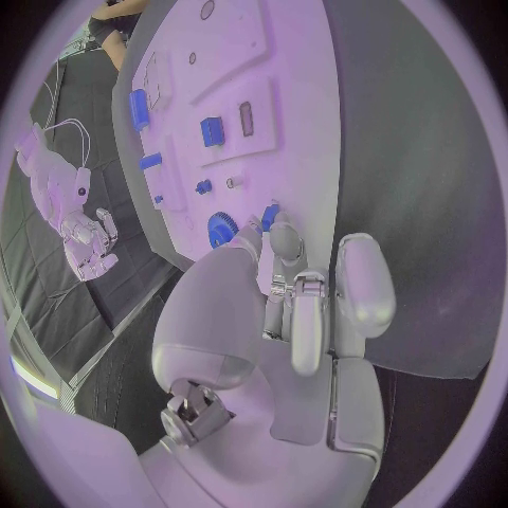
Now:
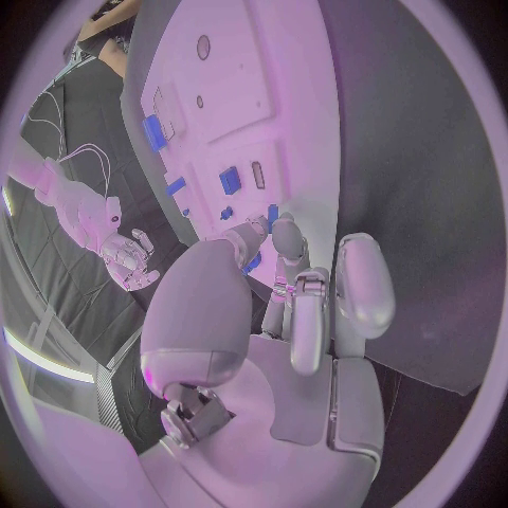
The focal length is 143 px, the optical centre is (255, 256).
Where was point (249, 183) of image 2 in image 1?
[234, 133]
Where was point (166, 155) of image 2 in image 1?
[147, 134]
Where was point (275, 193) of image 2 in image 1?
[266, 139]
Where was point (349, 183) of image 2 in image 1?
[350, 119]
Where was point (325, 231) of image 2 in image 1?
[325, 180]
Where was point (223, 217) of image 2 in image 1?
[199, 190]
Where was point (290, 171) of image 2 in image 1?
[283, 111]
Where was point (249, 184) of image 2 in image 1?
[234, 135]
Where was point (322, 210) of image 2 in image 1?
[321, 151]
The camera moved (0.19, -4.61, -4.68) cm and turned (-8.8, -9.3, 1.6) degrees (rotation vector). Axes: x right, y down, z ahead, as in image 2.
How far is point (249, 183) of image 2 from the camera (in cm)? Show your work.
In image 1: (234, 133)
Lens distortion: too large to triangulate
Estimated depth ≈ 15.1 cm
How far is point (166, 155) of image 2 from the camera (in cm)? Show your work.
In image 1: (147, 134)
Lens distortion: too large to triangulate
Estimated depth ≈ 26.2 cm
